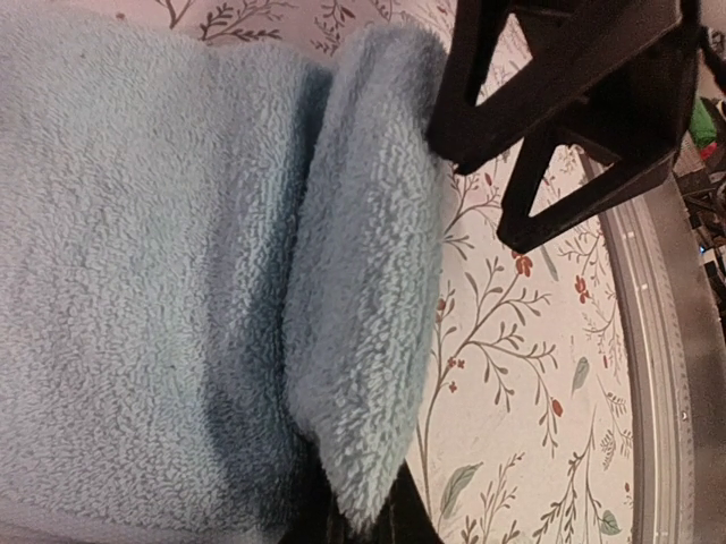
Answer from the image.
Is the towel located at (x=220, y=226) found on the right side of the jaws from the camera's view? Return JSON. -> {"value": false}
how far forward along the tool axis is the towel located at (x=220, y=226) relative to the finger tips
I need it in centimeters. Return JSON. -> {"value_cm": 3.7}
